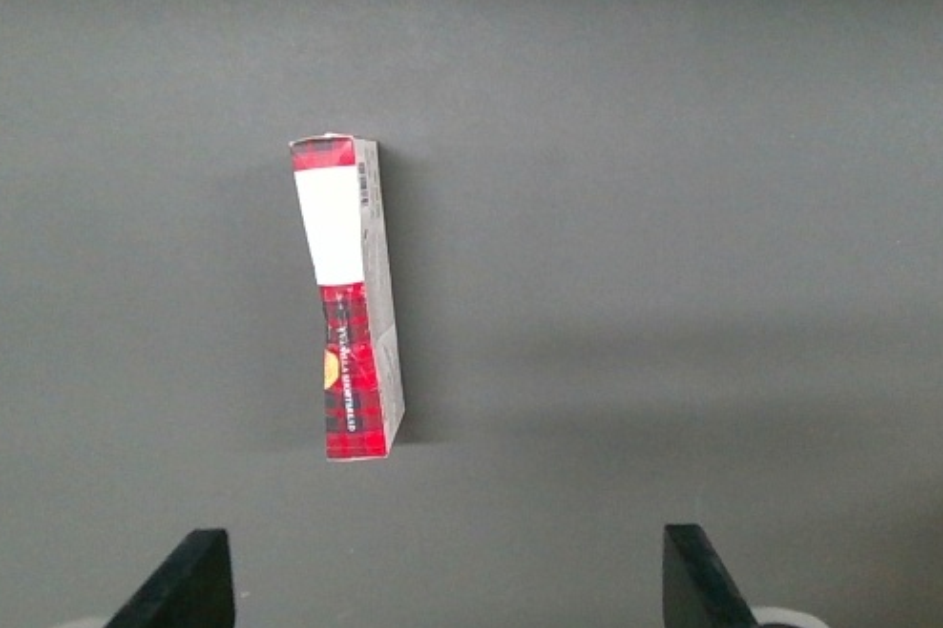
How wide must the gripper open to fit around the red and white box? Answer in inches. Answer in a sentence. My estimate is 1.8 in.
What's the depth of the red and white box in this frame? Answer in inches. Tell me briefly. Maybe 16.9 in.
